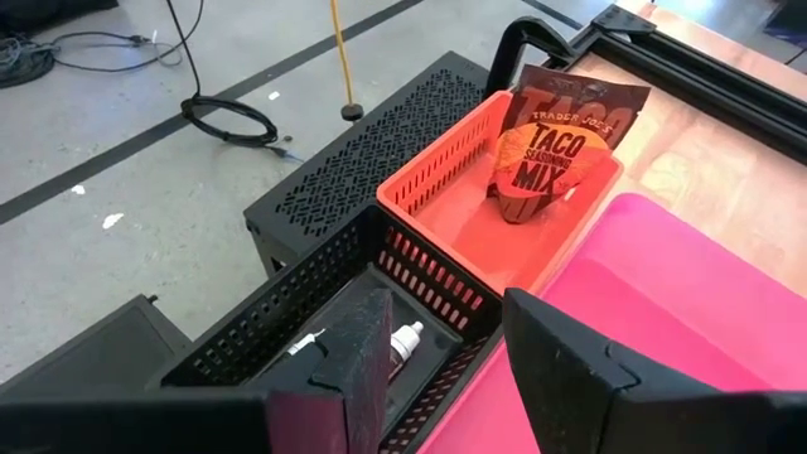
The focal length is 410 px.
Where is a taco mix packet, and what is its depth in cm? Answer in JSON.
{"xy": [573, 112], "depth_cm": 24.6}
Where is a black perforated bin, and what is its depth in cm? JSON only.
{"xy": [373, 254], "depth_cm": 27.8}
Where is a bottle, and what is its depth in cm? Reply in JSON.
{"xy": [405, 342], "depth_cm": 24.6}
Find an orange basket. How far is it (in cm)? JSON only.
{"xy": [433, 193], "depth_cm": 31.6}
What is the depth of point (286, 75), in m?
1.640
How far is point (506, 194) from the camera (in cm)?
30.2
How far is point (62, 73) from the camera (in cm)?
150.7
